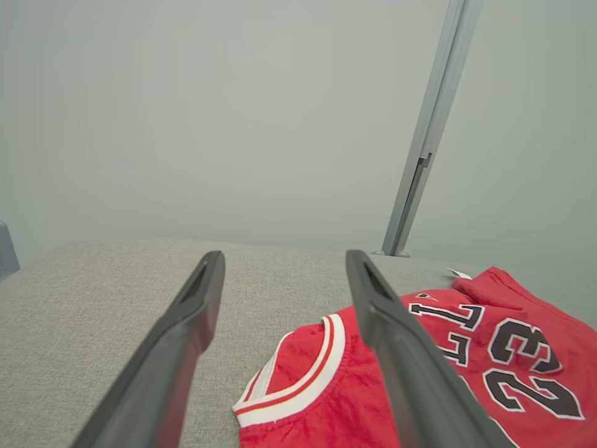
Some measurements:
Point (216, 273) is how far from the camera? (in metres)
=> 0.092 metres
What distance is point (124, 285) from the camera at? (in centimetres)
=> 33.3 centimetres
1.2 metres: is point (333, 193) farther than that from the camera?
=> no
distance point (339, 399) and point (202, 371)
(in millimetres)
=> 110 millimetres
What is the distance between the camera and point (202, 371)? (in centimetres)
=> 23.7 centimetres
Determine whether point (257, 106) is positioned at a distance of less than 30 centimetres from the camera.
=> no
